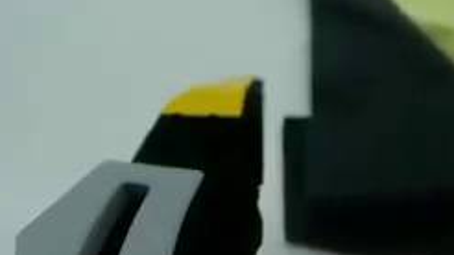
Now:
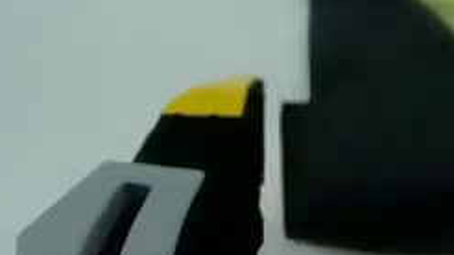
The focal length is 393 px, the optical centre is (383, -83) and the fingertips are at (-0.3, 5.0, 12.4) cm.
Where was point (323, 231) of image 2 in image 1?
[322, 236]
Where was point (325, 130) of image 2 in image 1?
[326, 144]
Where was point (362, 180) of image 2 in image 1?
[361, 187]
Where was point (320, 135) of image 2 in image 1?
[320, 149]
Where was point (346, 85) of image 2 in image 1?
[346, 104]
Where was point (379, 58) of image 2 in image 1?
[376, 78]
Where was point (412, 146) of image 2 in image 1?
[408, 158]
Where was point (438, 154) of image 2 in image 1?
[432, 165]
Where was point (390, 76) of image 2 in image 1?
[387, 95]
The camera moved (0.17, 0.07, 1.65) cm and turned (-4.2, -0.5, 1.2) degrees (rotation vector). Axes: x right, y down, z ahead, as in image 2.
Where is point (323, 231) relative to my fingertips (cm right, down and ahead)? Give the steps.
Match in image 1: (322, 236)
Lens distortion: too large to triangulate
Estimated depth ≈ 12.7 cm
Right of the camera ≈ -2.6 cm
Down from the camera ≈ 13.5 cm
Offset = (right, down, depth) - fingertips = (-2.6, 13.5, 12.7) - (-0.3, 5.0, 12.4) = (-2.3, 8.5, 0.3) cm
Between the fingers? no
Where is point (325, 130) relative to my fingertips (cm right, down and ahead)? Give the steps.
Match in image 1: (326, 144)
Lens distortion: too large to triangulate
Estimated depth ≈ 16.3 cm
Right of the camera ≈ -2.7 cm
Down from the camera ≈ 10.0 cm
Offset = (right, down, depth) - fingertips = (-2.7, 10.0, 16.3) - (-0.3, 5.0, 12.4) = (-2.4, 5.0, 3.9) cm
Between the fingers? no
